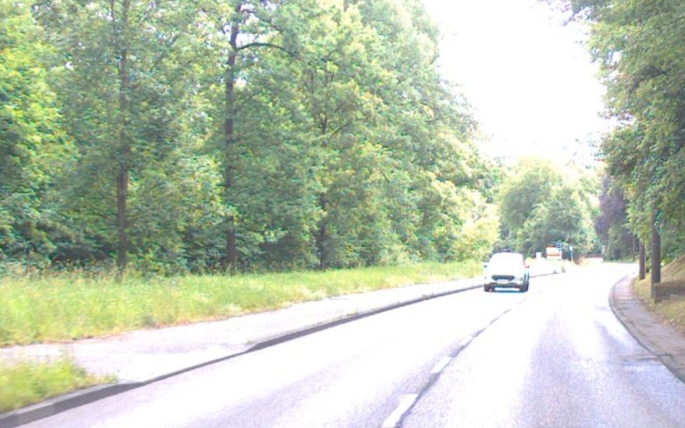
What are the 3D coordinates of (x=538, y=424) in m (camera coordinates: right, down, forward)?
(1.82, 1.88, 13.14)

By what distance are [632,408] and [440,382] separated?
3.78m

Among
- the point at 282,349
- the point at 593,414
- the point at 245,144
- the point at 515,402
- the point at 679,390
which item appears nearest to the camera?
the point at 593,414

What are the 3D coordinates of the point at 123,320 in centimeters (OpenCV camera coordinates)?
(-432, 203, 2921)

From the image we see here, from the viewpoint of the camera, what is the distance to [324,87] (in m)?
73.2

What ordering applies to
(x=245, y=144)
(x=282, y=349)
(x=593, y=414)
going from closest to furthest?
(x=593, y=414)
(x=282, y=349)
(x=245, y=144)

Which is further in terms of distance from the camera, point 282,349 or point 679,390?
point 282,349

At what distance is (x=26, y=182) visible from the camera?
150 feet

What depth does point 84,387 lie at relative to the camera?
51.4 ft

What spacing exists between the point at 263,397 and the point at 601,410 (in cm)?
376

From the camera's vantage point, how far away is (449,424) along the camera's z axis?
1312 cm

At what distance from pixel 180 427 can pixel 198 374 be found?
567 centimetres

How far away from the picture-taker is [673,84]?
28.0 m

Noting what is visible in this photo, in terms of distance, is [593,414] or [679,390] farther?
[679,390]

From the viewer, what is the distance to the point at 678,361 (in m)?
20.0

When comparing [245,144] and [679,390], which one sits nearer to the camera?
[679,390]

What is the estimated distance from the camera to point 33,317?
2391 cm

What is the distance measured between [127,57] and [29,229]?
1107 cm

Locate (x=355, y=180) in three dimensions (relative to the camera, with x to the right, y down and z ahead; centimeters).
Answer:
(68, -164, 7249)

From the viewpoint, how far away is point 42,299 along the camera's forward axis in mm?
29286

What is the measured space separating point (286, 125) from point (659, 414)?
4806 cm

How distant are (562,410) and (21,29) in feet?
127

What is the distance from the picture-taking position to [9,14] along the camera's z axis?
49452 mm
